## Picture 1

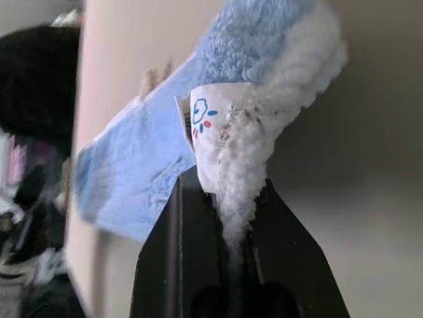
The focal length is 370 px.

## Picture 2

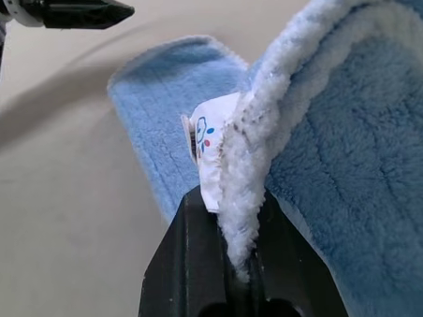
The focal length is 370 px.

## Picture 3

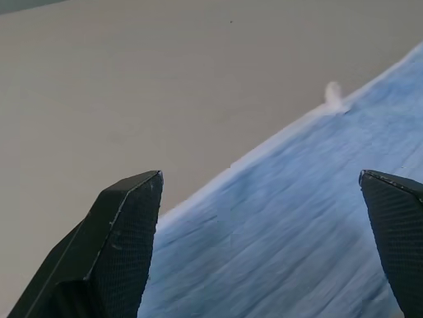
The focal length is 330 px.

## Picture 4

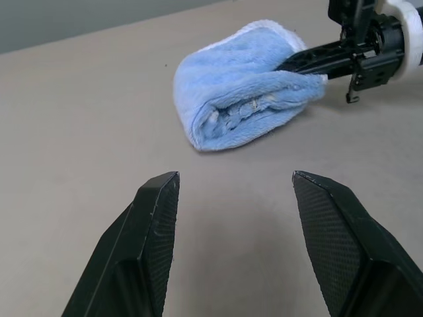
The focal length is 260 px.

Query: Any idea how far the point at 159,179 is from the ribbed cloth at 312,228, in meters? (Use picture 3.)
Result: about 0.073 m
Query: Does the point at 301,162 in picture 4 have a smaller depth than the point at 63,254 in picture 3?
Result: no
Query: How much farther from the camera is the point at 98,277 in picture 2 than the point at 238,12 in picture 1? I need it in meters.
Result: 0.096 m
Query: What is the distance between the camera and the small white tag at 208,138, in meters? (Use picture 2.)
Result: about 0.083 m
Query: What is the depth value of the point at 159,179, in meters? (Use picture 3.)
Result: about 0.104 m
